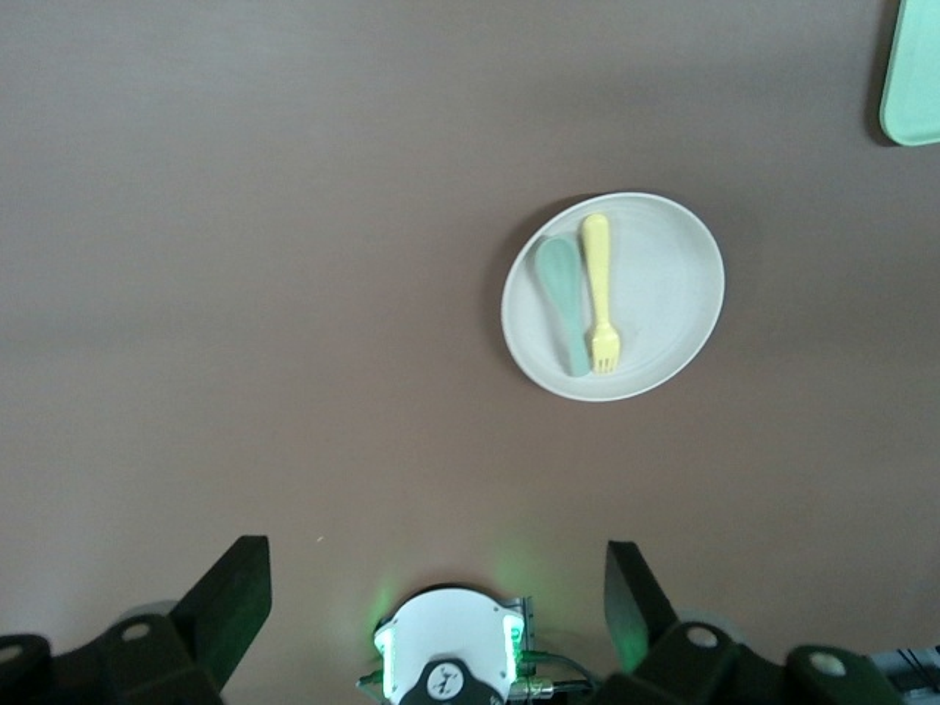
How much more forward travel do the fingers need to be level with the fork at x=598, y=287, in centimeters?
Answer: 35.8 centimeters ahead.
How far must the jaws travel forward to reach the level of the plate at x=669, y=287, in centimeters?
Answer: Around 36.9 centimeters forward.
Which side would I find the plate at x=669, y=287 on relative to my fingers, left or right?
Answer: Right for the plate at x=669, y=287.
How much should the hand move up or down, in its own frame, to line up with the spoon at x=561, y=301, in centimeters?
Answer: Move the gripper 8.2 centimeters up.
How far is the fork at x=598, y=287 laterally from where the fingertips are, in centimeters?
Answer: It comes to 12.1 centimeters right.
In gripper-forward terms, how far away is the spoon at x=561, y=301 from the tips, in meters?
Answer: Roughly 0.352 meters ahead of the tips.
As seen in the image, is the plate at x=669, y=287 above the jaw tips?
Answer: Yes.
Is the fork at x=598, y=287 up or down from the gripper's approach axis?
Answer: The gripper should go up.
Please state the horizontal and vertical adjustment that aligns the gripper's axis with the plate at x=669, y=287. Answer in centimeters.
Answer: It's 18.8 centimeters right and 9.6 centimeters up.
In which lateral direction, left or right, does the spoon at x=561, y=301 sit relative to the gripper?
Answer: Right for the spoon at x=561, y=301.
